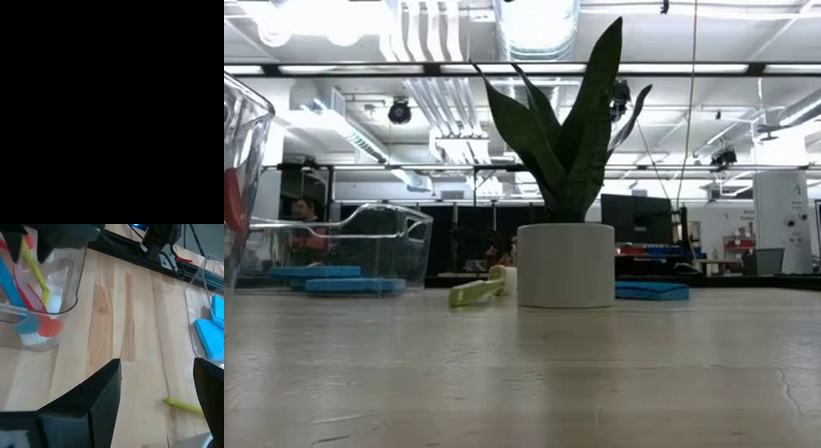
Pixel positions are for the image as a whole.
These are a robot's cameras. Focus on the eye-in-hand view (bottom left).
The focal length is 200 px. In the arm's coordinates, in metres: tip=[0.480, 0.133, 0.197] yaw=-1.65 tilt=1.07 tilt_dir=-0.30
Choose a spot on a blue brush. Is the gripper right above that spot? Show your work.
Blue brush: pixel (2, 274)
Where the gripper would land: (90, 441)
Offset right in the picture ≈ -0.183 m
Offset up in the picture ≈ 0.223 m
Picture right, in the arm's axes = (cos(yaw), sin(yaw)) = (cos(-1.65), sin(-1.65)) = (-0.079, -0.997)
Picture up, in the arm's axes = (-sin(yaw), cos(yaw)) = (0.997, -0.079)
Move = offset right · picture right + offset up · picture up = -0.183 · (-0.079, -0.997) + 0.223 · (0.997, -0.079) = (0.237, 0.165) m
Target = tip + move = (0.480, 0.133) + (0.237, 0.165) = (0.717, 0.298) m
Distance to move = √(0.237² + 0.165²) = 0.289 m
Lined up (within 0.02 m)? 0.289 ≥ 0.02, so no
